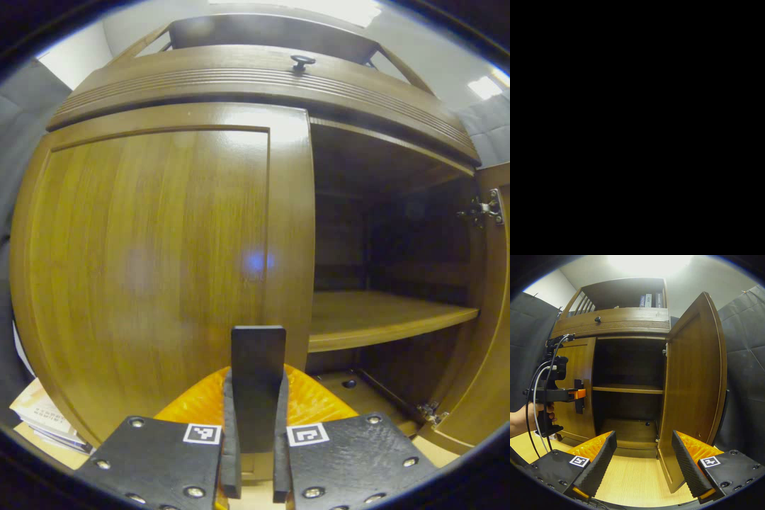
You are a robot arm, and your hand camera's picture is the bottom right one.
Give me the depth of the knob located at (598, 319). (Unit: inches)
approx. 14.2in
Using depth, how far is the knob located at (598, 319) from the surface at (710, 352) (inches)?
approx. 16.5in
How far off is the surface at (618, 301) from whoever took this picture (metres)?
approx. 0.667m
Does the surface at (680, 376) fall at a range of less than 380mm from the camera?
yes
